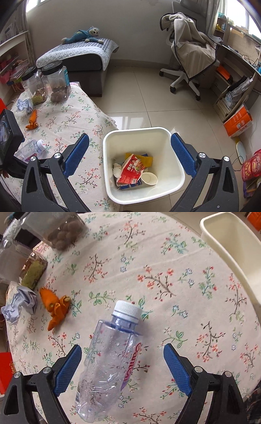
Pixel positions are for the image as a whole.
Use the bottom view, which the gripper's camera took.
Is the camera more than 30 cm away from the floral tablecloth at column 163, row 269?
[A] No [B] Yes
[A] No

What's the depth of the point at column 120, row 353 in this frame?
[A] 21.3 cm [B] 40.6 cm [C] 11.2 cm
[C] 11.2 cm

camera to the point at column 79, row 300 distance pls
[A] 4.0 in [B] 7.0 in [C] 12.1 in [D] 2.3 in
[B] 7.0 in

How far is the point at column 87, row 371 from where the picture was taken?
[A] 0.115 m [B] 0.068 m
[A] 0.115 m

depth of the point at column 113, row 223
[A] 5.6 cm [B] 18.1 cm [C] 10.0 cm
[B] 18.1 cm

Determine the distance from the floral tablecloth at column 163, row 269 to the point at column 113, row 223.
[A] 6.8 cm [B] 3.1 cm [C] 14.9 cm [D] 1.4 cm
[C] 14.9 cm

